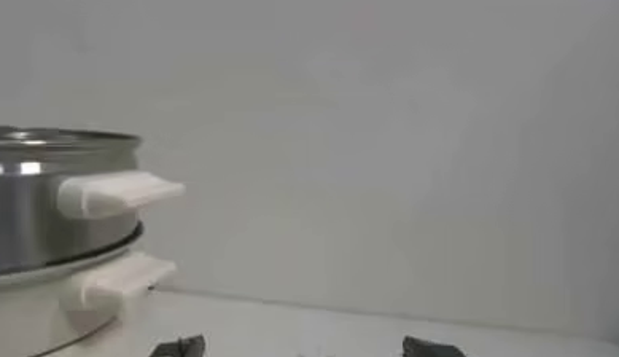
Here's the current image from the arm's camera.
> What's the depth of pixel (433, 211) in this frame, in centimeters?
66.3 centimetres.
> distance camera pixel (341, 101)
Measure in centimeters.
66.2 centimetres.
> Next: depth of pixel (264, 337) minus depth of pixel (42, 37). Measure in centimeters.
-10.8 centimetres.
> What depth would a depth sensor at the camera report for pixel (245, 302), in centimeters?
70.4 centimetres.
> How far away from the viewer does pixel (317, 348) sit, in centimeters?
58.6 centimetres.
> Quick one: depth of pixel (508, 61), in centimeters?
63.6 centimetres.
